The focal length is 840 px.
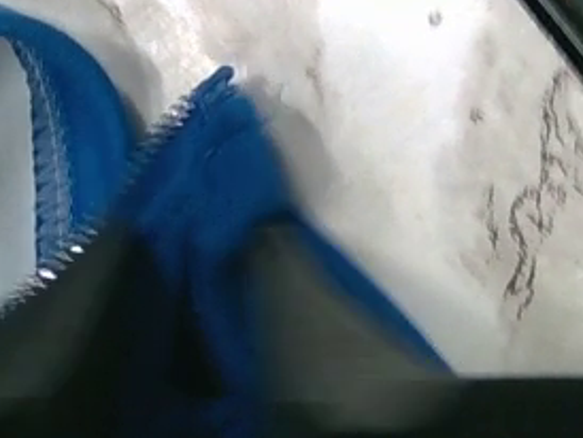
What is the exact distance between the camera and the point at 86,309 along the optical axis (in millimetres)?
103

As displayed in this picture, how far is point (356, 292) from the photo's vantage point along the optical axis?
147 millimetres

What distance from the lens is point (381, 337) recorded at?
0.096 metres

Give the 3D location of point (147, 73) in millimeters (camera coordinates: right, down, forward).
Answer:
(-28, -28, 159)

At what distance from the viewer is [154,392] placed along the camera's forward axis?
152mm

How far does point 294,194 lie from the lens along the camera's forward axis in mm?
155

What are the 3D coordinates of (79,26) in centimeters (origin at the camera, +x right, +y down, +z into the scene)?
(-4.2, -3.8, 16.1)

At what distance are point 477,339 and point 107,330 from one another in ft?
0.224

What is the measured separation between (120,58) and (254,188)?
0.127 feet

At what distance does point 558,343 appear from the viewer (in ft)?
0.484

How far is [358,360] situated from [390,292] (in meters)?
0.066

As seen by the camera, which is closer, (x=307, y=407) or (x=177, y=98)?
(x=307, y=407)

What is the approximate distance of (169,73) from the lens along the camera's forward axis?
0.158 meters

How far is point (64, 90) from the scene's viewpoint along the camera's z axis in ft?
0.503

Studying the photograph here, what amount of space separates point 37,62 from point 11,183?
0.090 feet

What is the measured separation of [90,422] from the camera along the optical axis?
0.104 meters

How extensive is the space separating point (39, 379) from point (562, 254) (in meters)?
0.096

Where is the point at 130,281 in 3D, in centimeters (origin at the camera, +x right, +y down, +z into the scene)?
(-2.6, 1.0, 13.3)
